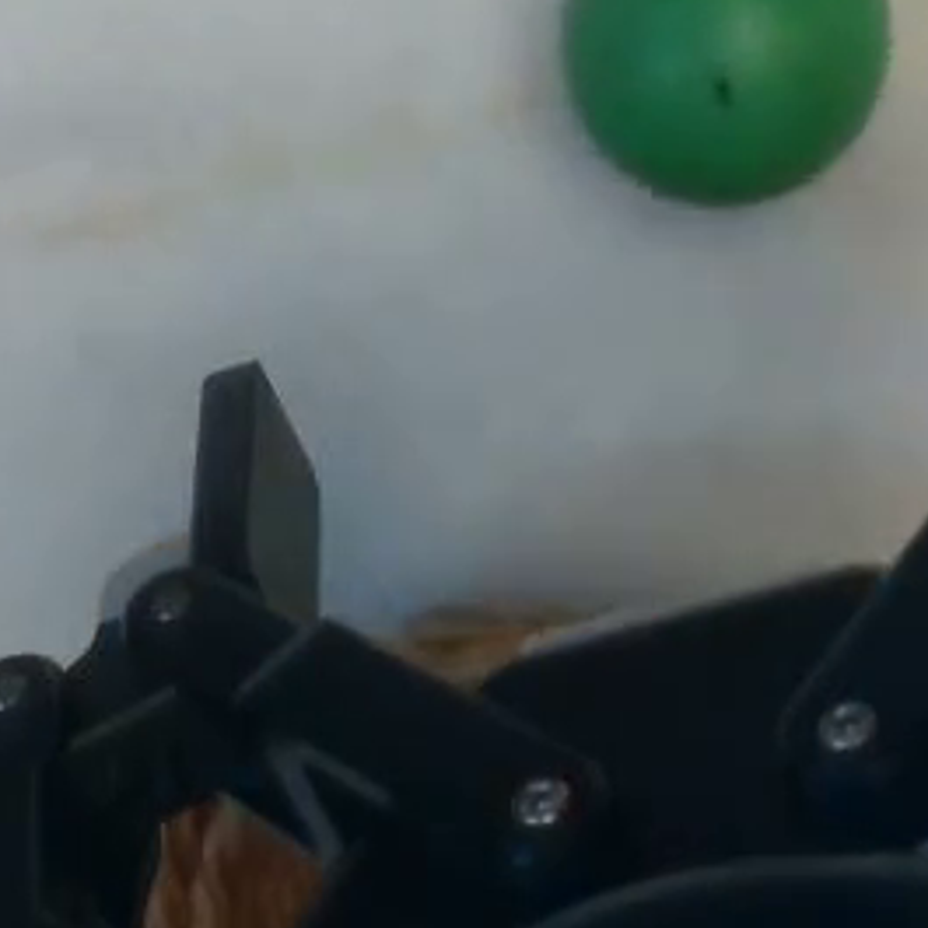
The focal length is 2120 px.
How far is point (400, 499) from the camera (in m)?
0.348
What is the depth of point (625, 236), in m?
0.320
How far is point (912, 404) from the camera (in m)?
0.328
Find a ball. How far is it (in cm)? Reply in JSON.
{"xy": [726, 29], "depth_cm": 26.6}
